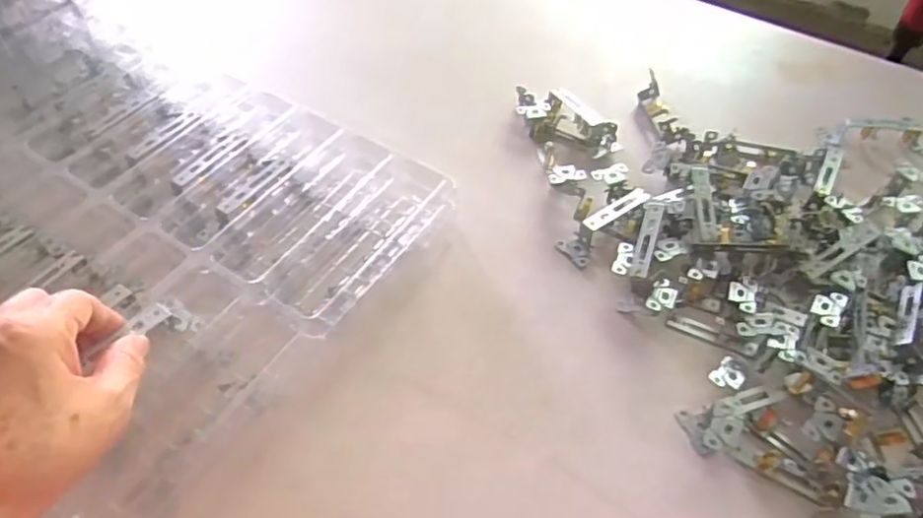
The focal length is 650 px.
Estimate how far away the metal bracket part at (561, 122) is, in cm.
61.7
